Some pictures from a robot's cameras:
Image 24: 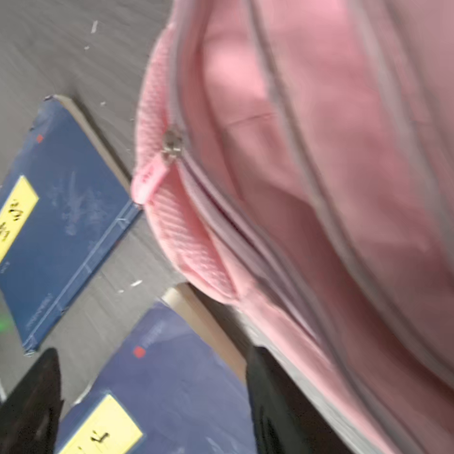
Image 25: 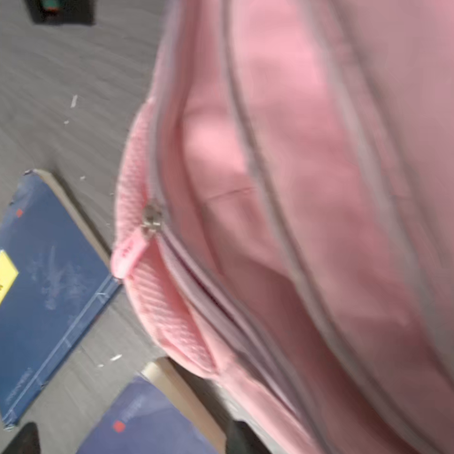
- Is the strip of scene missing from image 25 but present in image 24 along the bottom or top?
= bottom
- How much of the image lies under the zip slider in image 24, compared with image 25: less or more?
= more
